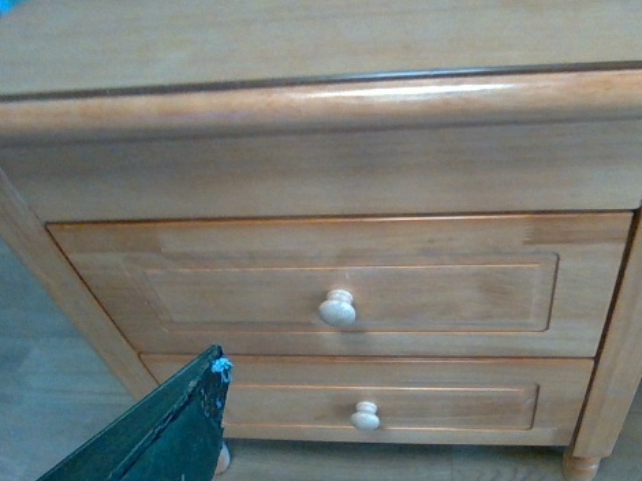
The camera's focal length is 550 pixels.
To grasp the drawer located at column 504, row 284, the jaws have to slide right.
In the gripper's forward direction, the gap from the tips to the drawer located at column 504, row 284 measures 22 centimetres.
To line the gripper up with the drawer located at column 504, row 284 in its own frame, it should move 6 centimetres right and 14 centimetres down.
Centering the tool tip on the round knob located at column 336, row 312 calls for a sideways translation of 5 centimetres left.
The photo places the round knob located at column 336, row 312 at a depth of 36 centimetres.
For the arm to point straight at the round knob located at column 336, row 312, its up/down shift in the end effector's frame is 15 centimetres down.
